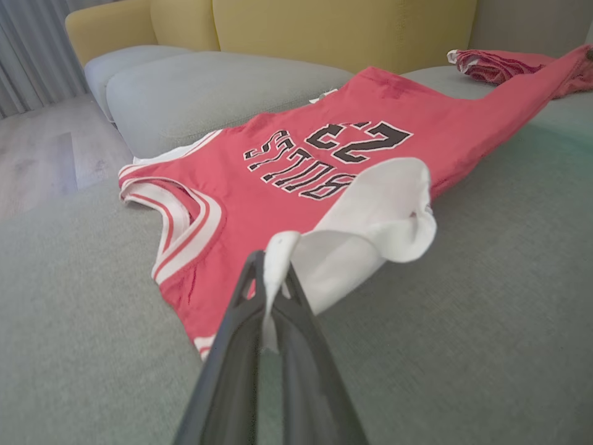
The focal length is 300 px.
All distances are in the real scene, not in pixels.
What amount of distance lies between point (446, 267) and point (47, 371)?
10.25 inches

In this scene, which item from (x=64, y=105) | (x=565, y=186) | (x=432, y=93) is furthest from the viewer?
(x=64, y=105)

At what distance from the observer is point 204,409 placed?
51mm

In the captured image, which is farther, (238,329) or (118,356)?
(118,356)

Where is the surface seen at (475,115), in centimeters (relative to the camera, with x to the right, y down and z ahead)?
(16.1, -9.6, 28.7)

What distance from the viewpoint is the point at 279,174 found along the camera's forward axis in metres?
0.301

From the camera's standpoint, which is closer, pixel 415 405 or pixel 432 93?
pixel 415 405

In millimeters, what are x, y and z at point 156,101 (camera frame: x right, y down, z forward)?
(-358, -312, 748)

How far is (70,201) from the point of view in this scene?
0.323 m

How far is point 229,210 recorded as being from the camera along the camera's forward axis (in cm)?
25.8

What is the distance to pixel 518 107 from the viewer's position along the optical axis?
25.9 cm

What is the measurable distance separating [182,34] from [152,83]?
3.875 ft

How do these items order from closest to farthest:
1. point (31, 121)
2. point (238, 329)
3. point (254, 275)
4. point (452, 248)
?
point (238, 329) → point (254, 275) → point (452, 248) → point (31, 121)

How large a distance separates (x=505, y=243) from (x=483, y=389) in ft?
0.369

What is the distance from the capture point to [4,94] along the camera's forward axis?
2.464 meters

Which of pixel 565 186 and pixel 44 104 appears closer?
pixel 565 186

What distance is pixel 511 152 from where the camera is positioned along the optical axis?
0.314 m

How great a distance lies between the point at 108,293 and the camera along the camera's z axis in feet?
0.659

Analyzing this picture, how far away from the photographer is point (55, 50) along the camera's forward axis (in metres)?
2.562

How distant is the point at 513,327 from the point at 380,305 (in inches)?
2.97

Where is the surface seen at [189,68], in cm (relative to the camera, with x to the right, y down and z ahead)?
(-34.9, -50.1, 96.4)

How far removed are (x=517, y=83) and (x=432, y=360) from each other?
0.272 m

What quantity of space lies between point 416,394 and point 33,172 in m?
1.881
